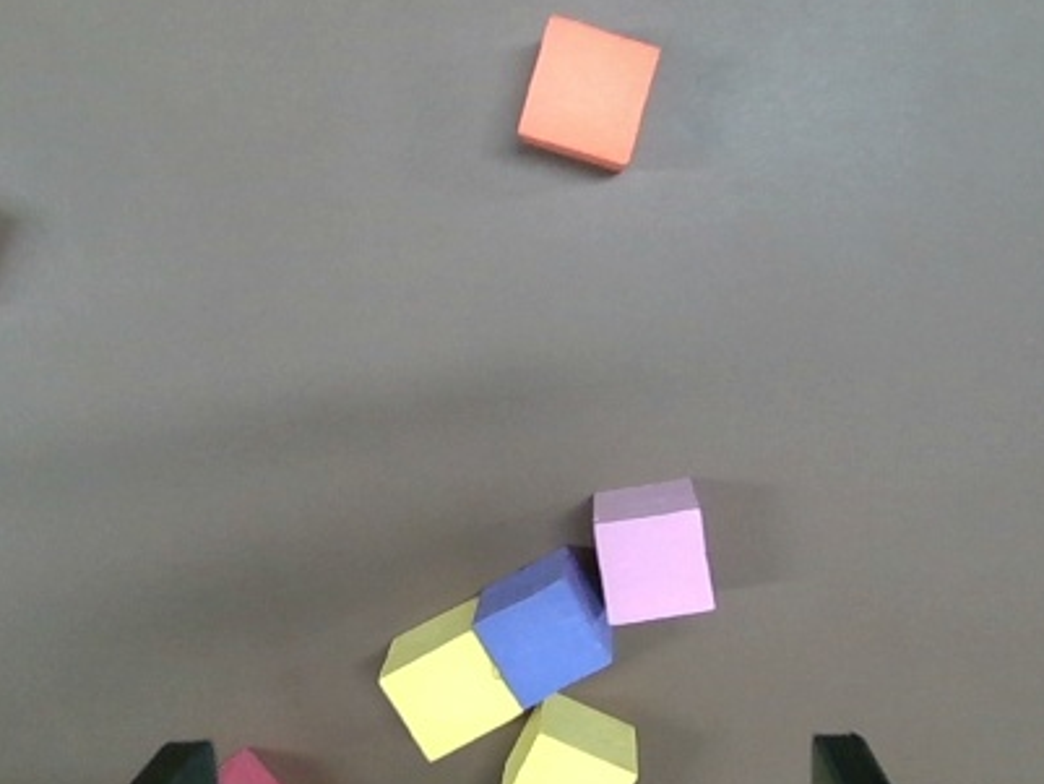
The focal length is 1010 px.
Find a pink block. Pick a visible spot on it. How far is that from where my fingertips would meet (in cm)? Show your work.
Where the fingertips would meet: pixel (518, 754), depth ≈ 16.4 cm
Pink block: pixel (649, 527), depth ≈ 55.9 cm
Forward = object depth - fingertip depth = 55.9 - 16.4 = 39.5 cm
Right of the fingertips ≈ 4.7 cm
Down from the fingertips ≈ 1.8 cm
Straight-line distance = √(forward² + right² + down²) = √(39.5² + 4.7² + 1.8²) = 39.8 cm
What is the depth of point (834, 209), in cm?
58.7
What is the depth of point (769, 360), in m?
0.601
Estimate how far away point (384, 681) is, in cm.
57.1
